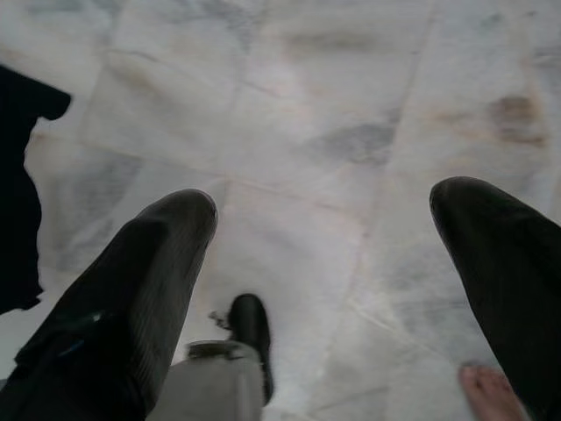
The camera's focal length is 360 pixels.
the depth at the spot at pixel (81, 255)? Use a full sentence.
Judging by eye, the spot at pixel (81, 255) is 657 millimeters from the camera.
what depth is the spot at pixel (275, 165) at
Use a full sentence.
The distance between the lens and the spot at pixel (275, 165) is 655 millimeters.
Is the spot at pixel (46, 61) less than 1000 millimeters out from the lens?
yes
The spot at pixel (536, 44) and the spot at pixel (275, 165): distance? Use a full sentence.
The 3D distance between the spot at pixel (536, 44) and the spot at pixel (275, 165) comes to 601 millimeters.
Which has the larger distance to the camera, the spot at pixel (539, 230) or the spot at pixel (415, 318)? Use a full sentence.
Of the spot at pixel (539, 230) and the spot at pixel (415, 318), the one sitting further away is the spot at pixel (415, 318).
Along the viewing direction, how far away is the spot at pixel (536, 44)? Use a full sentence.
The scene depth at the spot at pixel (536, 44) is 726 millimeters.
